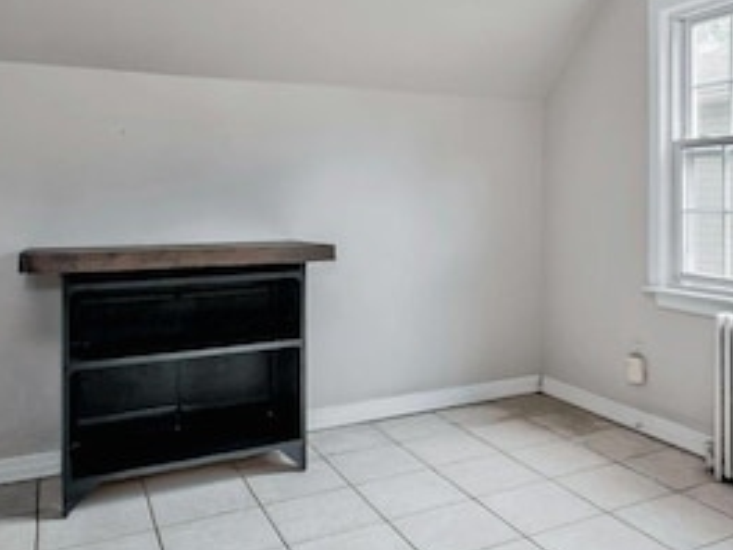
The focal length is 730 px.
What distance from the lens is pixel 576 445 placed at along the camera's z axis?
3427mm

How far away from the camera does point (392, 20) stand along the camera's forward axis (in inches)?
136

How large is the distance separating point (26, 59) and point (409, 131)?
1821mm

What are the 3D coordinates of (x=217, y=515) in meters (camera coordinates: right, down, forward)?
(-0.54, 0.90, 2.94)

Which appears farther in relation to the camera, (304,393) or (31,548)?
(304,393)

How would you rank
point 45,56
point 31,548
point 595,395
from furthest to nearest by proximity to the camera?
point 595,395 → point 45,56 → point 31,548

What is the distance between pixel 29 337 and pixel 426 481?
1805mm

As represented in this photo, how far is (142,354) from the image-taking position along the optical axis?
308 cm

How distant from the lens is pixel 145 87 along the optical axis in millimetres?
3427

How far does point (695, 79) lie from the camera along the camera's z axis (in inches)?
126

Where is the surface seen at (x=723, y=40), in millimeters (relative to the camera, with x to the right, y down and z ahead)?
(1624, -1068, 3037)

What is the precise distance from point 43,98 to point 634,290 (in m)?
2.89

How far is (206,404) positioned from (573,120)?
245cm

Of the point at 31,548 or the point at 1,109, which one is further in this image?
the point at 1,109

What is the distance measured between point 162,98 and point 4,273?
3.29 ft

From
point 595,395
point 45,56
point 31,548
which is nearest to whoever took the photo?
point 31,548

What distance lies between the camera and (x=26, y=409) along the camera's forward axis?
11.1ft

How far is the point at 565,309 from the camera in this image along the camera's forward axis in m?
4.15

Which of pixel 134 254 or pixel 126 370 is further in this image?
pixel 126 370

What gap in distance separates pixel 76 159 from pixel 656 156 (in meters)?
2.66

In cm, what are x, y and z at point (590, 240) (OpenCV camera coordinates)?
(126, -20, 390)

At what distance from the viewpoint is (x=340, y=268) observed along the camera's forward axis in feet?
12.7

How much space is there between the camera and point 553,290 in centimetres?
424
